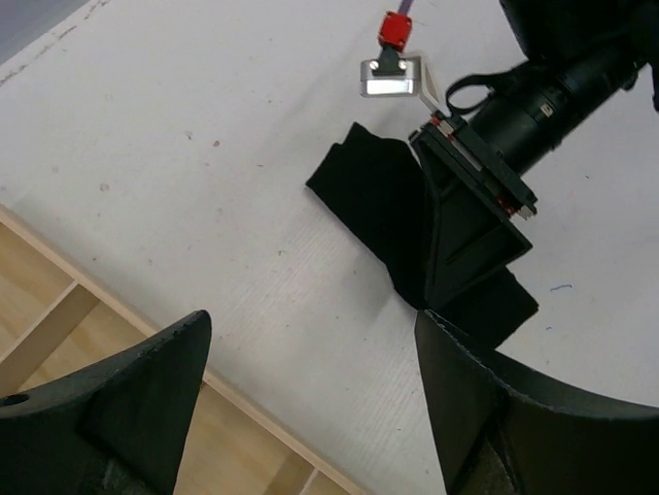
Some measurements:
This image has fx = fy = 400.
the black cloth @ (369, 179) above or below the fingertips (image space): above
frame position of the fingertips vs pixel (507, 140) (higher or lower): lower
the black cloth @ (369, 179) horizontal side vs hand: right
